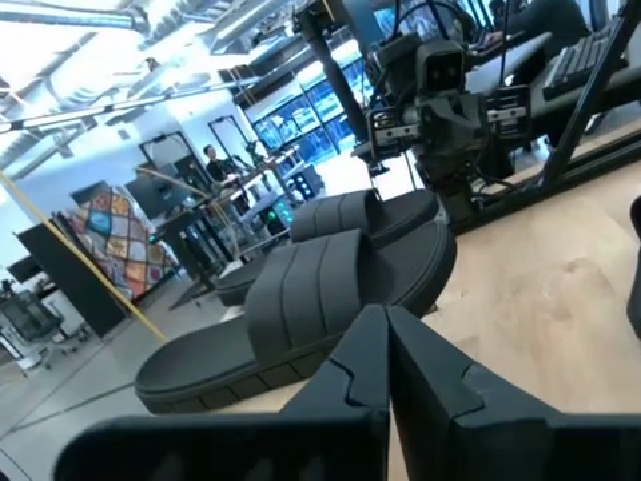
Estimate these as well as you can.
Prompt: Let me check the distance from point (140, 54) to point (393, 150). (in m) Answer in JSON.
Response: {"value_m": 5.63}

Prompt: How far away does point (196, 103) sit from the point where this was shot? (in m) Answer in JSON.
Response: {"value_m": 5.38}

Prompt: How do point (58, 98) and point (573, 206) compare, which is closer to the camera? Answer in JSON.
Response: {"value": "point (573, 206)"}

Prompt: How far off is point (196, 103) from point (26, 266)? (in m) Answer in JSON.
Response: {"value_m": 2.92}

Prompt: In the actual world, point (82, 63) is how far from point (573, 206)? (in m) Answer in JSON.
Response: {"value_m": 5.63}

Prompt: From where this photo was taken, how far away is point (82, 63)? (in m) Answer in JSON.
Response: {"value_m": 4.96}

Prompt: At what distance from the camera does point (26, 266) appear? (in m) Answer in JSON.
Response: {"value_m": 5.51}

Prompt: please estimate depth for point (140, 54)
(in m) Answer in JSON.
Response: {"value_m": 5.23}

